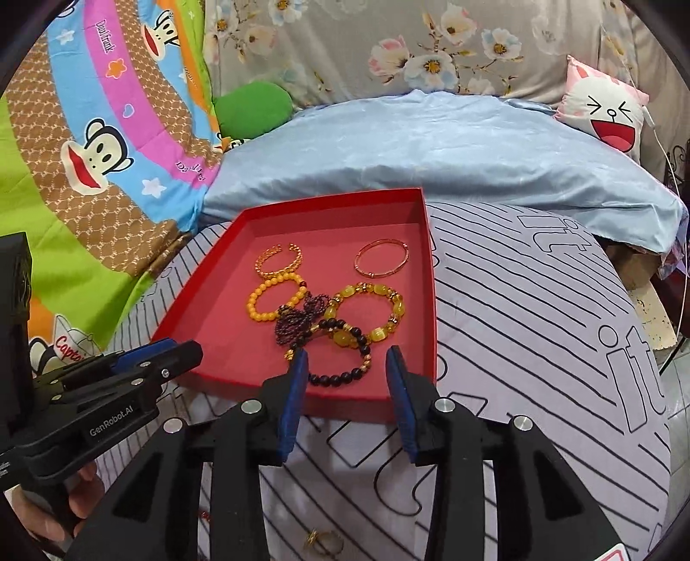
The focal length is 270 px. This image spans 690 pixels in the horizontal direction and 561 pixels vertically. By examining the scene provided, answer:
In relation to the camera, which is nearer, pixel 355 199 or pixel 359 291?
pixel 359 291

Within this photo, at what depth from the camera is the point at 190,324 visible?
0.25 meters

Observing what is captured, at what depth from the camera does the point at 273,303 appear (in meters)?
0.27

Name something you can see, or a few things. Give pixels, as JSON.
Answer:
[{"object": "blurred ring", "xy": [321, 542]}, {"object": "dark bead bracelet", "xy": [345, 367]}]

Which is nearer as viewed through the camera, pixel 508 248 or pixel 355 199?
pixel 508 248

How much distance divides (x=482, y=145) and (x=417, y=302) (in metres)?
0.40

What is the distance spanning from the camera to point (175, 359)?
13.3 centimetres

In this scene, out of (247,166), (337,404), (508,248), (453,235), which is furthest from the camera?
(247,166)

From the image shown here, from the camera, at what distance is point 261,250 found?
34.2cm

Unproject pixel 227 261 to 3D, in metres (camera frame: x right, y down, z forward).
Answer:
(-0.150, -0.036, 0.312)

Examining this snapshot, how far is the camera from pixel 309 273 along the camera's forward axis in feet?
0.95

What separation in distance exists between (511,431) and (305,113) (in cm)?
120.7

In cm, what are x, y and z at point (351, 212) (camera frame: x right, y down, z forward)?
(0.6, -9.6, 31.9)

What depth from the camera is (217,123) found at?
770 millimetres

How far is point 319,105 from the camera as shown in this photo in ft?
3.20

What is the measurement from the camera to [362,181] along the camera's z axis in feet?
1.35

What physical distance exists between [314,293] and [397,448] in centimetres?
16.6

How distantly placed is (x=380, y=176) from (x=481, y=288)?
26.3 cm
